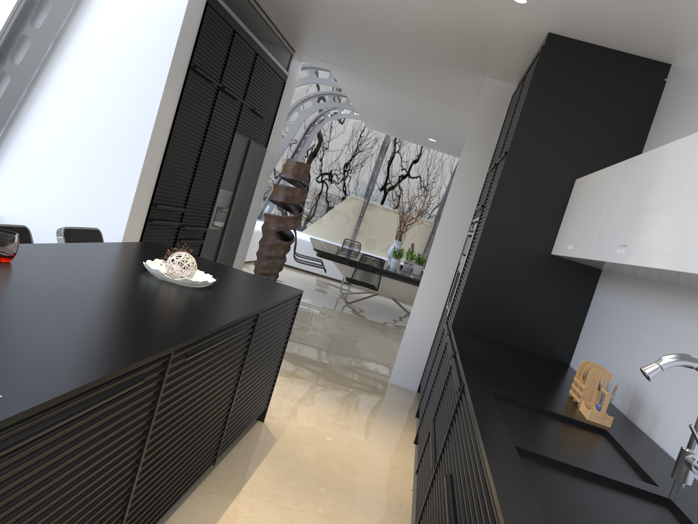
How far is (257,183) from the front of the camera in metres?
6.78

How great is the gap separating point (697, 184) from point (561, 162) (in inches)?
78.3

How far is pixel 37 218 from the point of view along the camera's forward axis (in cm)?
440

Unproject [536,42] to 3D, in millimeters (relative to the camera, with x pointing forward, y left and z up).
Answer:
(4214, -1304, 1528)

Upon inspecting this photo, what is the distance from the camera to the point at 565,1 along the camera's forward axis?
11.3 ft

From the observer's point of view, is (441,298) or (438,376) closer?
(438,376)

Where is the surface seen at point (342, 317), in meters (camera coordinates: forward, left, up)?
(8.28, 0.09, -0.76)

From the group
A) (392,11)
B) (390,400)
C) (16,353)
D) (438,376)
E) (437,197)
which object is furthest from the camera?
(437,197)

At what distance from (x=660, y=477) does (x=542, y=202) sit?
7.55ft

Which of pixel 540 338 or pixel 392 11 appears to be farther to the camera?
pixel 392 11

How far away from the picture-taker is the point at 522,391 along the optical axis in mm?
2696

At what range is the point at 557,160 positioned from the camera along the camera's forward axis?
3980mm

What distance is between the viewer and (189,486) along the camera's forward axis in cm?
250

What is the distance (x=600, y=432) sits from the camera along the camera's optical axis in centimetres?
245

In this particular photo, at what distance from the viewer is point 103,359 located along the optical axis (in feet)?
4.98

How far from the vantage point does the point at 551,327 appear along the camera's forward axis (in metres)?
4.03

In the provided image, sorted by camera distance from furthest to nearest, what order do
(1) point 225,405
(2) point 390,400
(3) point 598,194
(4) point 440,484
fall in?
1. (2) point 390,400
2. (3) point 598,194
3. (1) point 225,405
4. (4) point 440,484

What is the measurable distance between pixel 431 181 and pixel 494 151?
681 centimetres

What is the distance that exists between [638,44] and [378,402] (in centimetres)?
314

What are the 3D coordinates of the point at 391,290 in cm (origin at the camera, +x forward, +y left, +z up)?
(937, -66, -45)

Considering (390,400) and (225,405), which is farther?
(390,400)

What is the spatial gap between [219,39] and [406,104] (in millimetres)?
3271

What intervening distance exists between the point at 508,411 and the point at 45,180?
12.1 ft
